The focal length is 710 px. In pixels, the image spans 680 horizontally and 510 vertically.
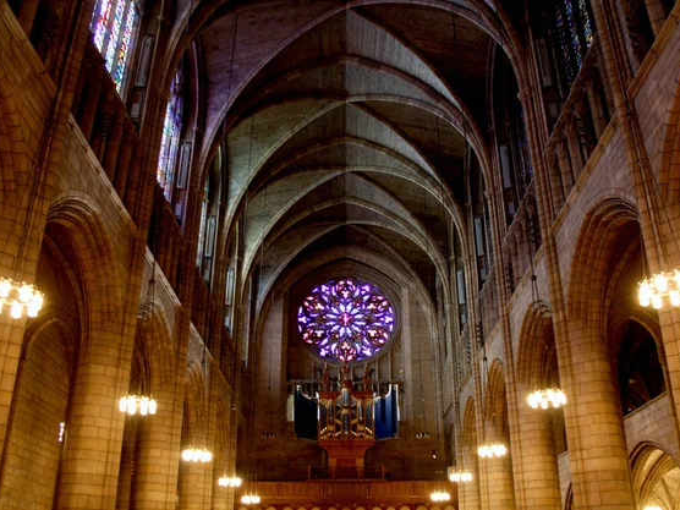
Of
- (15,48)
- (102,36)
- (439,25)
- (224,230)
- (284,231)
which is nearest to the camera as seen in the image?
(15,48)

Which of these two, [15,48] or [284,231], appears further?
[284,231]

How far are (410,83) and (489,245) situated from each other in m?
6.69

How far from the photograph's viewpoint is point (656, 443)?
58.2ft

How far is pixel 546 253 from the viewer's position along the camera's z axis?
57.5 ft

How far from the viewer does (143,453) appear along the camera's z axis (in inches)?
733

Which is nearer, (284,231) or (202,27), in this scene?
(202,27)

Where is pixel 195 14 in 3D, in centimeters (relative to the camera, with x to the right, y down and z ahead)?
(-415, -690, 2040)

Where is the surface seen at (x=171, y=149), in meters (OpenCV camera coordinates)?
(-5.40, -3.38, 22.88)

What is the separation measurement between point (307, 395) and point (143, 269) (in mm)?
21779

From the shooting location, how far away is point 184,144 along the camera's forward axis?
938 inches

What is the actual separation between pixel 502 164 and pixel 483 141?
1343mm

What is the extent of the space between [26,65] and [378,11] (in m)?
15.5

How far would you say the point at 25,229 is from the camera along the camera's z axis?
1089 centimetres

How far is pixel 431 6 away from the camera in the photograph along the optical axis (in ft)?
74.5

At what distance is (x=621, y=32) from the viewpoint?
13147 mm

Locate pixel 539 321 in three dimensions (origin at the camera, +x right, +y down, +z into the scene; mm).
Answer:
(5452, 1801, 19412)

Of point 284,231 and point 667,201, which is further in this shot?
point 284,231

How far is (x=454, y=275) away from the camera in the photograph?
3302 cm

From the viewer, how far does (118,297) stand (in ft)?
50.6

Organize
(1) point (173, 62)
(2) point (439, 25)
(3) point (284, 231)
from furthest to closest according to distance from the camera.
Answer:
1. (3) point (284, 231)
2. (2) point (439, 25)
3. (1) point (173, 62)

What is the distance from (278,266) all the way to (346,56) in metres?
14.6

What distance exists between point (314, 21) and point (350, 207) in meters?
14.1
